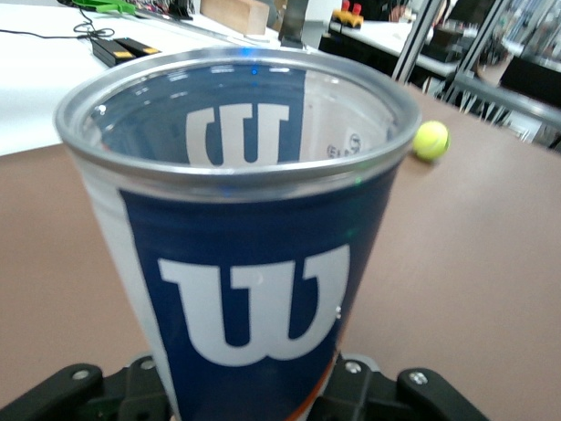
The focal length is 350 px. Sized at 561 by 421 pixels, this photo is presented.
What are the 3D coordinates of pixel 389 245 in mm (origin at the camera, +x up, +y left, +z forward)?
(-45, -141, 458)

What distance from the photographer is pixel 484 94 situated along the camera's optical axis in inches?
63.46

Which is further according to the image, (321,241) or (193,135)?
(193,135)

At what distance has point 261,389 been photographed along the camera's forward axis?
0.294 feet

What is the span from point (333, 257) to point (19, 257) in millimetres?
344

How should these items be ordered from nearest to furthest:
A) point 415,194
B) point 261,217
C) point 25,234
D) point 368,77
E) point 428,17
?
point 261,217 < point 368,77 < point 25,234 < point 415,194 < point 428,17

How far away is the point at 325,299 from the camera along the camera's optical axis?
8.1cm

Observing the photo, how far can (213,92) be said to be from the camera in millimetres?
125

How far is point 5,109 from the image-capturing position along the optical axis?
0.509 m

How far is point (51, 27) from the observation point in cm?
83.4

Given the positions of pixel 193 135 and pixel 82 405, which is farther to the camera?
pixel 193 135

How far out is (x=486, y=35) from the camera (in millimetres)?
1600

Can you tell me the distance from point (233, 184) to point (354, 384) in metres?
0.079

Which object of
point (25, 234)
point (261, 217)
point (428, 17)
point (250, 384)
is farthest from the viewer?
point (428, 17)

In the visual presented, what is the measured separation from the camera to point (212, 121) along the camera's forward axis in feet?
0.424

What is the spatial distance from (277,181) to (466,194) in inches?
25.90

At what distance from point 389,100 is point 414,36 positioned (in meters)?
1.142

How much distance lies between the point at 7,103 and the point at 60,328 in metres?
0.424

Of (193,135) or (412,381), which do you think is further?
(193,135)

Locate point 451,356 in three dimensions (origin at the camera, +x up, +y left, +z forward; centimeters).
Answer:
(-14.2, -16.6, 33.9)

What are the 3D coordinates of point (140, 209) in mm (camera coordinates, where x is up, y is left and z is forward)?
(0, 26, 64)

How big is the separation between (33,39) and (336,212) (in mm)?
939

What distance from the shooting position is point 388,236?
47.3 cm
